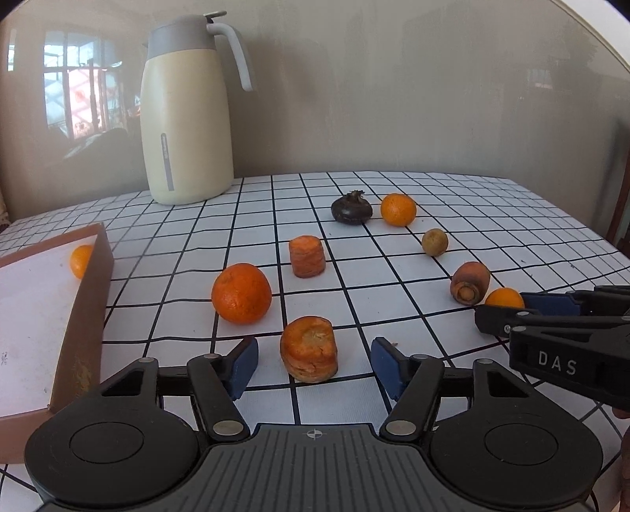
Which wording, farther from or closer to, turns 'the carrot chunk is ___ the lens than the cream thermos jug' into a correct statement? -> closer to
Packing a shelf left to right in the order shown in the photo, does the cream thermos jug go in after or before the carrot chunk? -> before
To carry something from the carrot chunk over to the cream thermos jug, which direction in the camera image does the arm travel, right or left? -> left
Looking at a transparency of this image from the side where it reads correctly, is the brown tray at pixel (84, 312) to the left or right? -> left
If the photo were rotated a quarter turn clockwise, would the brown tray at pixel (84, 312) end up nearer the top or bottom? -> top
